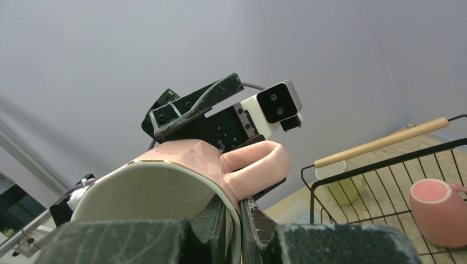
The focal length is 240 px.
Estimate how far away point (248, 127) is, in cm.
28.2
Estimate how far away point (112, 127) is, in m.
0.701
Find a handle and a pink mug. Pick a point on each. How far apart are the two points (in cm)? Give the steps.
Handle: at (435, 125), depth ≈ 42.9 cm
Pink mug: at (438, 205), depth ≈ 38.7 cm
Difference across the image ≈ 13.8 cm
Depth difference = 42.9 − 38.7 = 4.2 cm
Total distance = √(difference across the image² + depth difference²) = √(13.8² + 4.2²) = 14.4 cm
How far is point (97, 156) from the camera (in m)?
0.729
